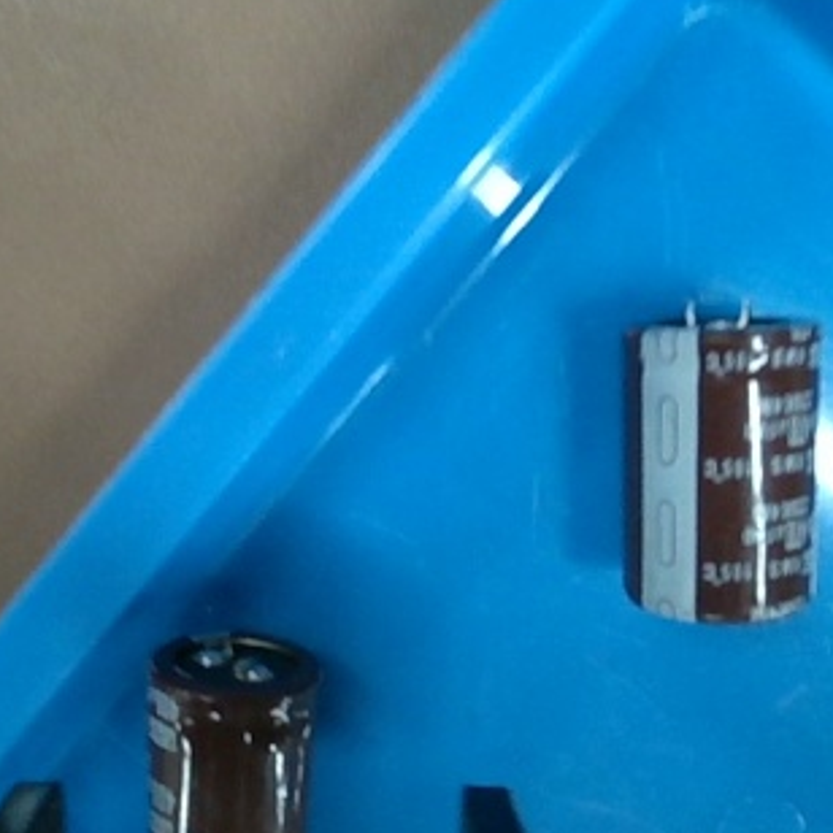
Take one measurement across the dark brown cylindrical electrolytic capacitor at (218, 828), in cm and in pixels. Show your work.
True size ≈ 2.6 cm
Edge pixels: (152, 827), (303, 830)
Size in pixels = √((303 − 152)² + (830 − 827)²) = 151 px
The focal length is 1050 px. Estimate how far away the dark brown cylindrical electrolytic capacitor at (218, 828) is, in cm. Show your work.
Depth = focal length × true size / size in pixels = 1050 × 2.6 / 151 = 18.1 cm
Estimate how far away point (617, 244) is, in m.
0.178
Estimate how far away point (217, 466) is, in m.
0.158
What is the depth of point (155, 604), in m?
0.176
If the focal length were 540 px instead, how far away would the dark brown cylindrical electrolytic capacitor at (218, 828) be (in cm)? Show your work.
Depth = focal length × true size / size in pixels = 540 × 2.6 / 151 = 9.3 cm
